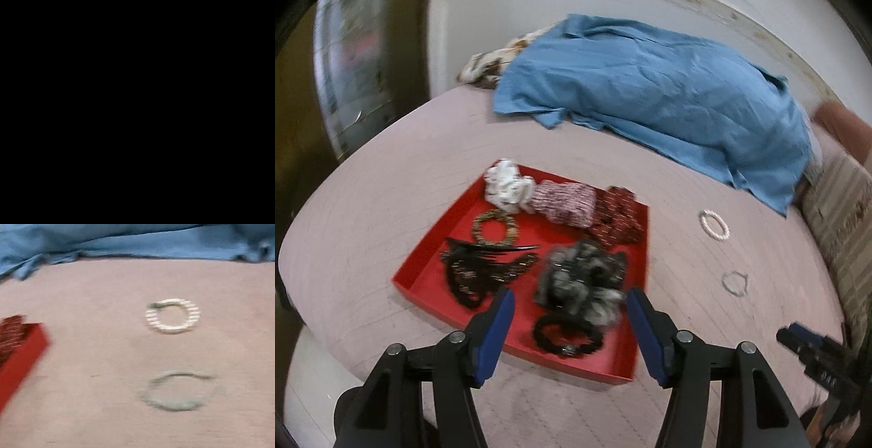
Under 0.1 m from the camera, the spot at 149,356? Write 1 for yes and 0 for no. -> 0
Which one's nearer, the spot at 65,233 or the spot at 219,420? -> The spot at 219,420, it seems.
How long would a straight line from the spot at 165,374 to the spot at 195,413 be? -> They're about 0.056 m apart.
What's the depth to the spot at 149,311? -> Its depth is about 0.336 m.
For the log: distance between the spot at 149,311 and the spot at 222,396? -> My estimate is 0.158 m.
